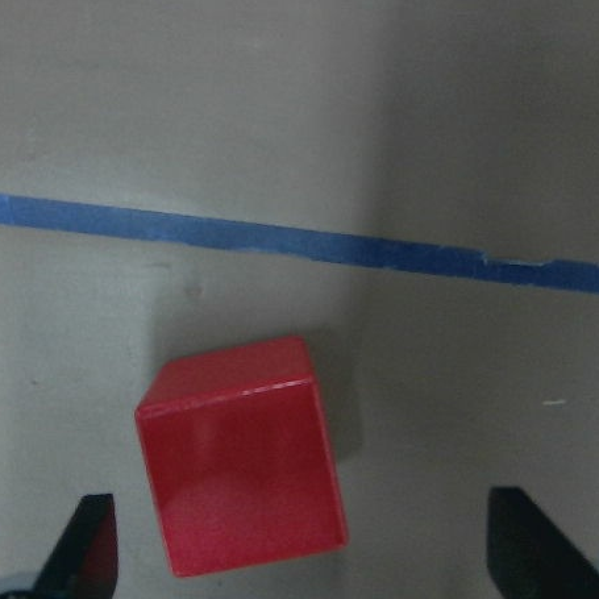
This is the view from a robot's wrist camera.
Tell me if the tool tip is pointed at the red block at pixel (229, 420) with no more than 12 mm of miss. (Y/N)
N.
